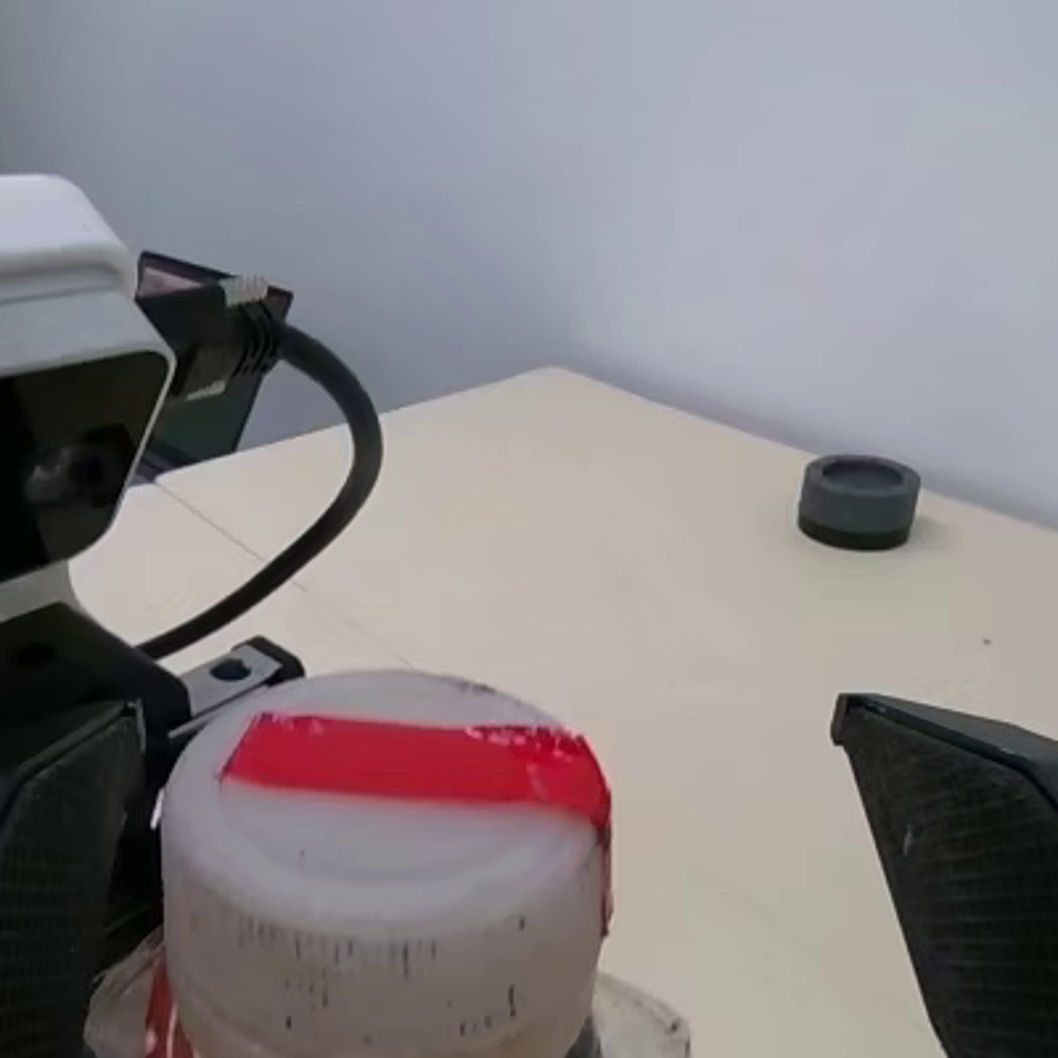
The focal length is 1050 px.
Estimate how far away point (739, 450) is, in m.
0.71
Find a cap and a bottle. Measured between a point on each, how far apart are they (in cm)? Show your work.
Cap: at (390, 834), depth ≈ 8.9 cm
Bottle: at (374, 1038), depth ≈ 8.4 cm
Difference in the image plane ≈ 1.6 cm
Depth difference = 8.9 − 8.4 = 0.5 cm
Total distance = √(difference in the image plane² + depth difference²) = √(1.6² + 0.5²) = 1.7 cm
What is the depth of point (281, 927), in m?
0.08
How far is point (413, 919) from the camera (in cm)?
8.2
